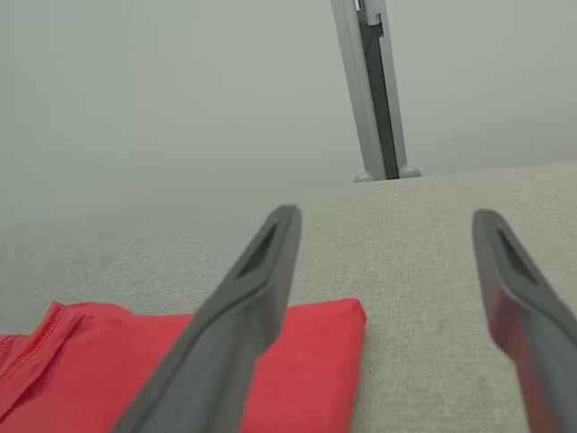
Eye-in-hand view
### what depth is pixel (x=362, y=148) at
76.0 centimetres

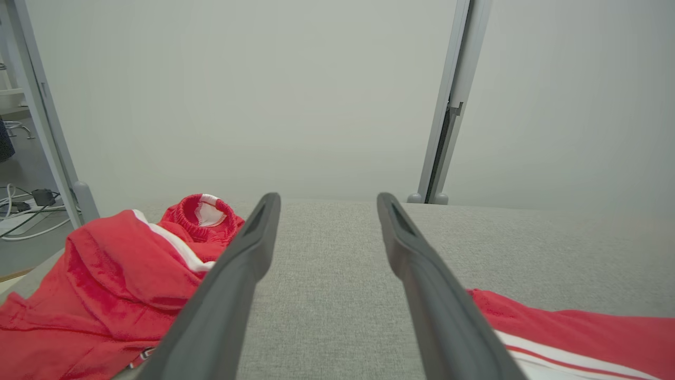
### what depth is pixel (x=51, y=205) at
95.6 centimetres

